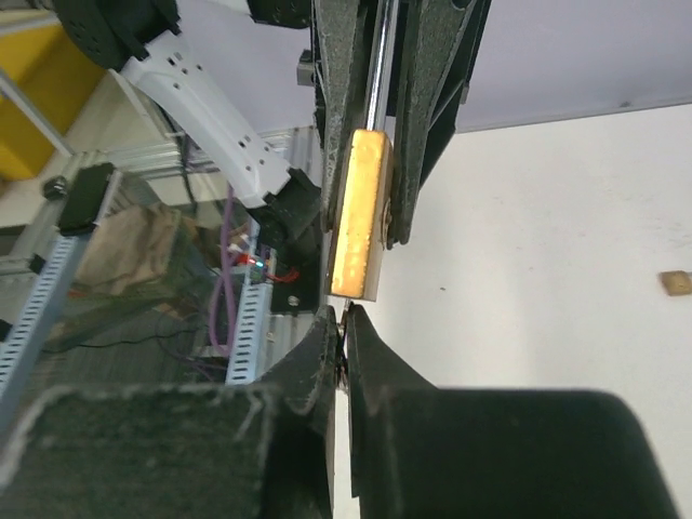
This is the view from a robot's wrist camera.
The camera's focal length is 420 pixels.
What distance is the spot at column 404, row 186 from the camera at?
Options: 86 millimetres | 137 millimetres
137 millimetres
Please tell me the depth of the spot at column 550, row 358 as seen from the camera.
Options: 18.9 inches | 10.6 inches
18.9 inches
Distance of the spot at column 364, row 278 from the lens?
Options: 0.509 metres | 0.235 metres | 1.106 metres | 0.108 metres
0.108 metres
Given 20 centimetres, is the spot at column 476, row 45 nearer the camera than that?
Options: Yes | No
Yes
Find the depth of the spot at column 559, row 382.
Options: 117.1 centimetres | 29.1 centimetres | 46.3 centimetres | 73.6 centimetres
46.3 centimetres
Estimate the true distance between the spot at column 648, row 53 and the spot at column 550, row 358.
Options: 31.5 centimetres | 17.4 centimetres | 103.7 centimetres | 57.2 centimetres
57.2 centimetres
